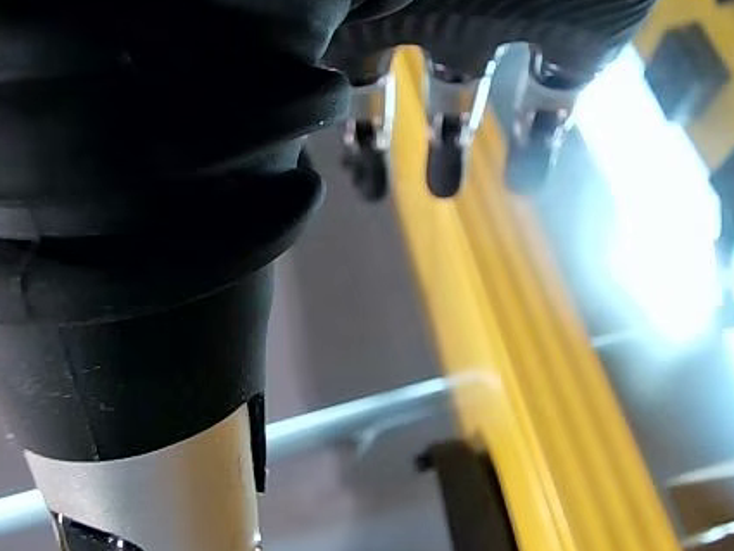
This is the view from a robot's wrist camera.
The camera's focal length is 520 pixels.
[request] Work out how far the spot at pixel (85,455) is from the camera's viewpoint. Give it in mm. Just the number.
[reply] 74
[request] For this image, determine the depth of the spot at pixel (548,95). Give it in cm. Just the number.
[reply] 13.2
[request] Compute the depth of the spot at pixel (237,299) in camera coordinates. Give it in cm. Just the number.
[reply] 6.9
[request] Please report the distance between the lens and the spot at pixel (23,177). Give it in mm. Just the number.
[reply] 49
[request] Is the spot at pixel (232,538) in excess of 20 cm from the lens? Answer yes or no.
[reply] No
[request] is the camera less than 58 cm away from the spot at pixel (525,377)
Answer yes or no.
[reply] Yes
